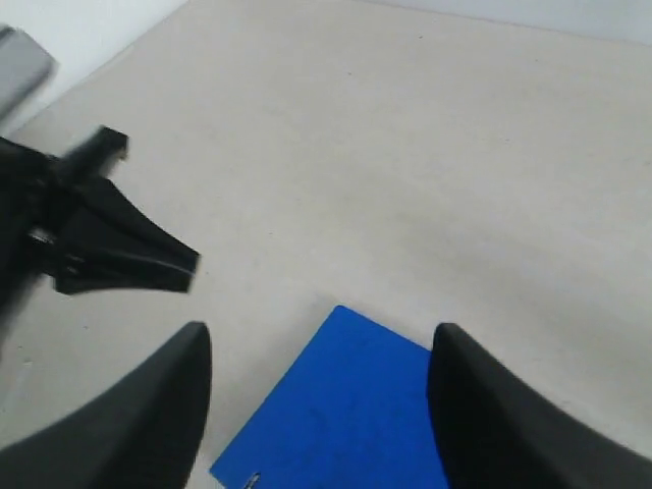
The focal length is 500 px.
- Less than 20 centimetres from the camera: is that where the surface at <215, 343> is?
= No.
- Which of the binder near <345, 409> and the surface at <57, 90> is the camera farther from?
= surface at <57, 90>
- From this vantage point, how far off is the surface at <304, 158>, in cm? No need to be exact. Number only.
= 56
